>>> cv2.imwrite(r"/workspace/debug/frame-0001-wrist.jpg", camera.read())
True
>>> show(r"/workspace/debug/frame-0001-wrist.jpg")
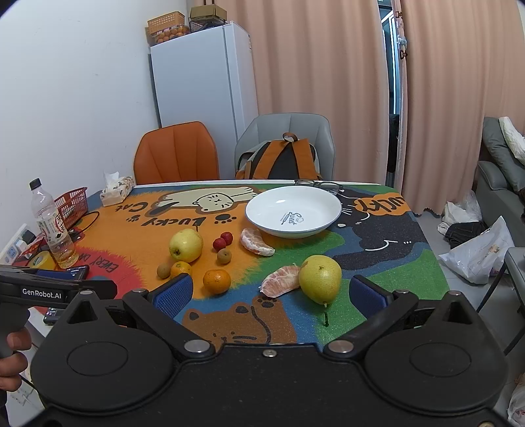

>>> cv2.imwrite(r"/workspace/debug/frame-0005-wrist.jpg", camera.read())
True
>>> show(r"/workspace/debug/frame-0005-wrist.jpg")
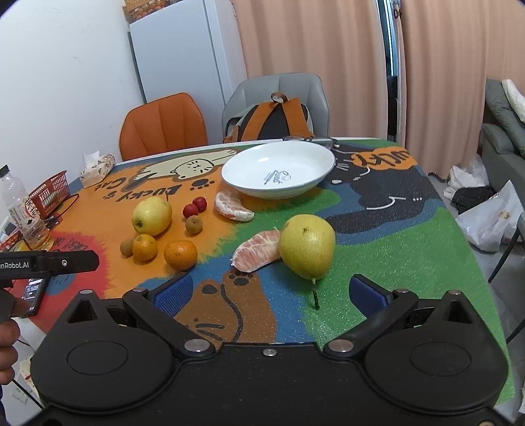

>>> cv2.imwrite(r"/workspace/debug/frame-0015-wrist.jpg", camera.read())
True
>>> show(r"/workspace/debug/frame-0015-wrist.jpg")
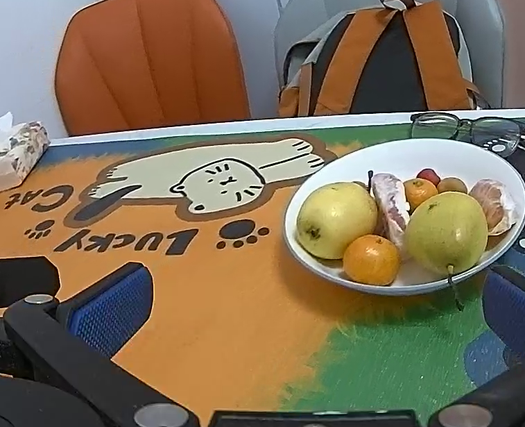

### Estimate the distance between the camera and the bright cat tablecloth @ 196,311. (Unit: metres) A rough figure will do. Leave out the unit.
0.44

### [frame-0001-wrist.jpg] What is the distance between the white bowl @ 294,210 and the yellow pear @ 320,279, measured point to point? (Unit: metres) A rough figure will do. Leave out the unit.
0.27

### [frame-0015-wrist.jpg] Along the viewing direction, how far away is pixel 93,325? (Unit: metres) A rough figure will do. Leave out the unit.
0.11

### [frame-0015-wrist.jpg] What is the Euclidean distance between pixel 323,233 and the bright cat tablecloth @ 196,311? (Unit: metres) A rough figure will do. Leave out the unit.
0.13

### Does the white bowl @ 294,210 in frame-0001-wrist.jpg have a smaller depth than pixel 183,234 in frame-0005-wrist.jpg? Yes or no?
No.

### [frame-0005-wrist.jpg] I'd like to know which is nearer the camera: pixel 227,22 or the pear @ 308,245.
pear @ 308,245

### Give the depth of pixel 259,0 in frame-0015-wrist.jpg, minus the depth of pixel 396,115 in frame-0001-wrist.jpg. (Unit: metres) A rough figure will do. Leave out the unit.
-0.38

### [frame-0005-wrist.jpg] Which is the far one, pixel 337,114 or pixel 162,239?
pixel 337,114

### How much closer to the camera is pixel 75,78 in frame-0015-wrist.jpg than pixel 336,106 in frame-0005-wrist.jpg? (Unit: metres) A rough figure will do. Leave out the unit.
0.31

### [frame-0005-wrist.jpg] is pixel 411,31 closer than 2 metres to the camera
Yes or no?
Yes.

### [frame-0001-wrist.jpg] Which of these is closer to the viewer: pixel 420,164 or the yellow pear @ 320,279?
yellow pear @ 320,279

